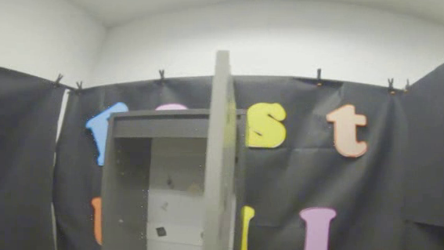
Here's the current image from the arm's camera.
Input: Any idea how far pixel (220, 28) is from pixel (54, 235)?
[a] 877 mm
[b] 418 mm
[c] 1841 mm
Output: [c] 1841 mm
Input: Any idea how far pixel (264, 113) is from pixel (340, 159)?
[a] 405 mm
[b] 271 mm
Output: [a] 405 mm
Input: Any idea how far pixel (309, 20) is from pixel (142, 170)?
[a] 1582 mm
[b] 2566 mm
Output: [a] 1582 mm
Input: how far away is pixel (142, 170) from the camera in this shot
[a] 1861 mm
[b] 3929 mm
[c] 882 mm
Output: [c] 882 mm
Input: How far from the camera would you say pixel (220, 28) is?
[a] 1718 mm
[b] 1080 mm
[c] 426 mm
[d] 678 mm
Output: [a] 1718 mm
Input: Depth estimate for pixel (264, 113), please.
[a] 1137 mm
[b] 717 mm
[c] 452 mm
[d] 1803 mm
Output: [a] 1137 mm
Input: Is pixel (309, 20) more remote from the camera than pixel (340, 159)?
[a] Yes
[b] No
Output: [a] Yes
